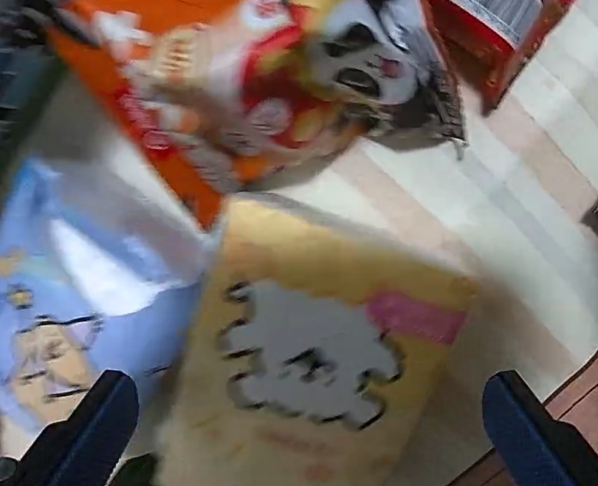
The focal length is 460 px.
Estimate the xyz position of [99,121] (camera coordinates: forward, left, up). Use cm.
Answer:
(18.3, 8.8, 5.4)

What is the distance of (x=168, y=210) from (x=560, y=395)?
0.185 metres

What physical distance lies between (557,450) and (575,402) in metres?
0.122

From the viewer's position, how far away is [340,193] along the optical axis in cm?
17.2

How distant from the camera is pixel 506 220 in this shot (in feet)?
0.535

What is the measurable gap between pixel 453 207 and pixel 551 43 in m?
0.081

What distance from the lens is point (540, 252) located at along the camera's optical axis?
0.162 m

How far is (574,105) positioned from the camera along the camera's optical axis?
0.152 metres

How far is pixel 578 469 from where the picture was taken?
0.061 m

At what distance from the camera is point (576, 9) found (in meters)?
0.146

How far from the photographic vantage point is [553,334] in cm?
16.4

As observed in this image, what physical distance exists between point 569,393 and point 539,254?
6.4cm

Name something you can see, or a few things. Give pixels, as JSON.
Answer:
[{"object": "yellow tissue pack", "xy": [313, 372]}]

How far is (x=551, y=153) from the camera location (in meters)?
0.156

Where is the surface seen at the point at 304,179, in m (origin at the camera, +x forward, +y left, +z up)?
(0.174, -0.002, 0.024)

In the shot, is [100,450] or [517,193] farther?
[517,193]
